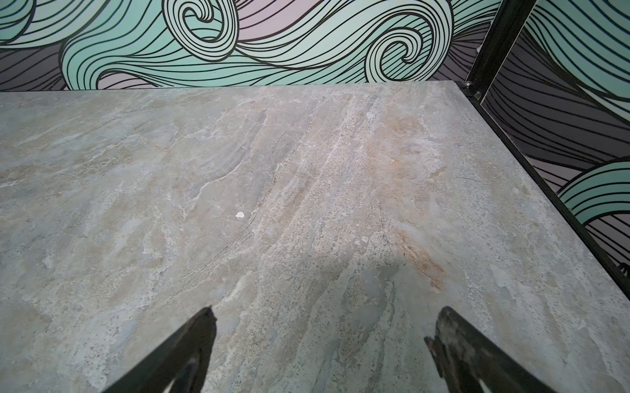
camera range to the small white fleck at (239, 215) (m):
0.22
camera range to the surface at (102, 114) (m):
0.33
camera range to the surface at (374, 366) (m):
0.14
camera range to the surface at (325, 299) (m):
0.17
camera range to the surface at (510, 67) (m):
0.36
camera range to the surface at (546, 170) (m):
0.30
